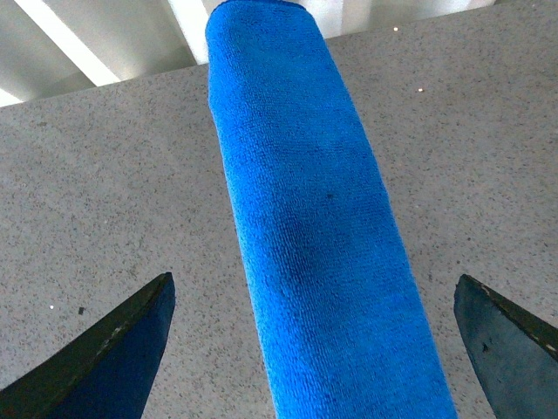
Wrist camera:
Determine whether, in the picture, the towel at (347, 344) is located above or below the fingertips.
below

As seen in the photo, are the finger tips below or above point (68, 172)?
below

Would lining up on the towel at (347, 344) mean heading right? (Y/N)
Y

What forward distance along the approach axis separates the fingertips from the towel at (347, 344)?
roughly 1.6 in

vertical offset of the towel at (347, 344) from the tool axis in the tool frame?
2.9 in down

